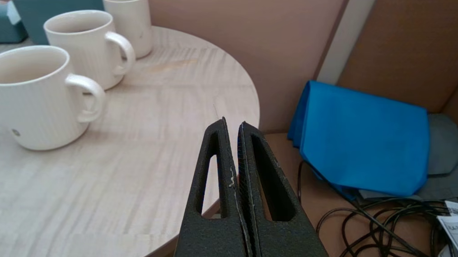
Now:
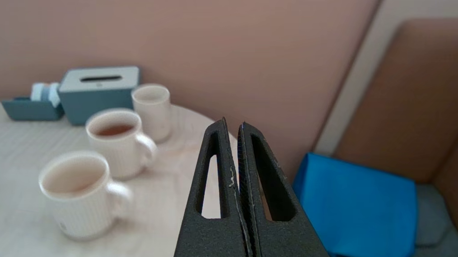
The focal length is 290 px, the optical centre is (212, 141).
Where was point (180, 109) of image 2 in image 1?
[163, 29]
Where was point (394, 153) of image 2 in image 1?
[405, 77]
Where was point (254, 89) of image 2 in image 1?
[248, 7]
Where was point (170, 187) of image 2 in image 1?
[152, 99]
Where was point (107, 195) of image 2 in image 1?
[70, 93]
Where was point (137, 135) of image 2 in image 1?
[109, 34]
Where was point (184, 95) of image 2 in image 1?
[168, 18]
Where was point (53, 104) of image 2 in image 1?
[12, 21]
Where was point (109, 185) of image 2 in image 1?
[70, 77]
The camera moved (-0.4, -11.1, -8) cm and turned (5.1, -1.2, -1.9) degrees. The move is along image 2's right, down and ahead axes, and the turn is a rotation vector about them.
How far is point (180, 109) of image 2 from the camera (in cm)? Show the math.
Match in image 1: (163, 29)
Lens distortion: small
With the camera's turn undone = (163, 29) rotated by (-5.1, 1.2, 1.9) degrees = (174, 57)
Disparity in y = 57 - 109 = -52 px
Pixels from centre = 57 - 141 = -84 px
Depth = (focal length · move down - pixels from centre · move ahead) / disparity = (290 · (-11.1) - (-84) · (-8)) / (-52) = (-3219 - 672) / (-52) = -3891 / (-52) = 74.8 cm
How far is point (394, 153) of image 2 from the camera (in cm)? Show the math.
Match in image 1: (405, 77)
Lens distortion: small
With the camera's turn undone = (405, 77) rotated by (-5.1, 1.2, 1.9) degrees = (413, 109)
Disparity in y = 109 - 153 = -44 px
Pixels from centre = 109 - 141 = -32 px
Depth = (focal length · move down - pixels from centre · move ahead) / disparity = (290 · (-11.1) - (-32) · (-8)) / (-44) = (-3219 - 256) / (-44) = -3475 / (-44) = 79.0 cm
